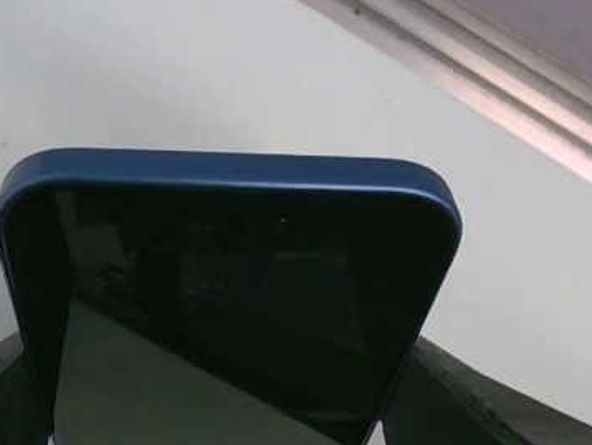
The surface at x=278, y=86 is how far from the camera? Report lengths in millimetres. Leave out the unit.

331

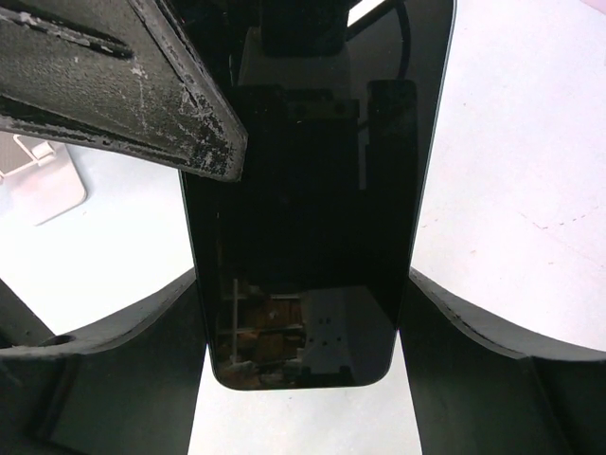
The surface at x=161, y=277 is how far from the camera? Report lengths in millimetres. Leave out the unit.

360

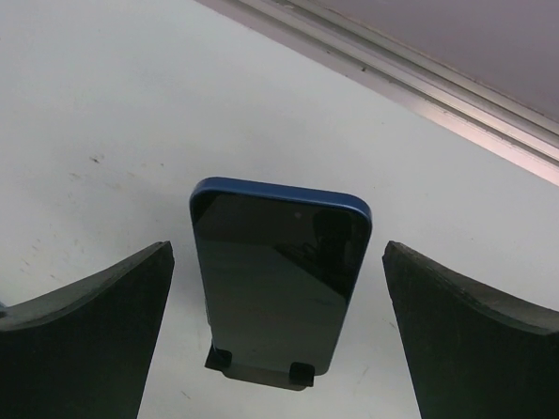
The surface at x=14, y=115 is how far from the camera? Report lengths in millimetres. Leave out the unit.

331

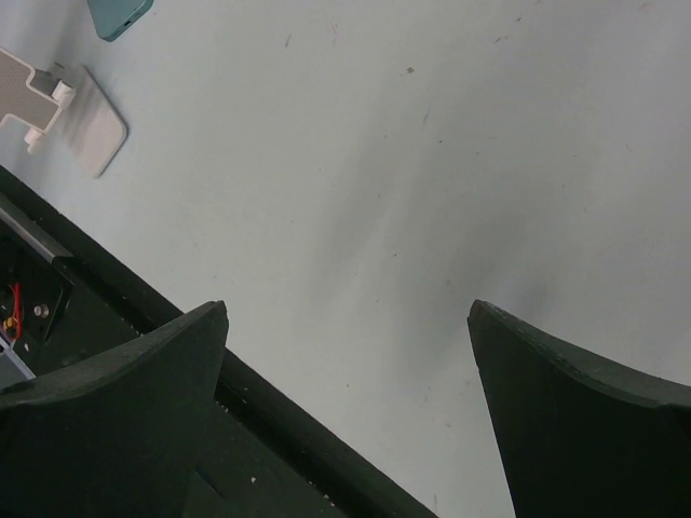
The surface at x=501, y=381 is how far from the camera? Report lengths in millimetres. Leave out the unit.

119

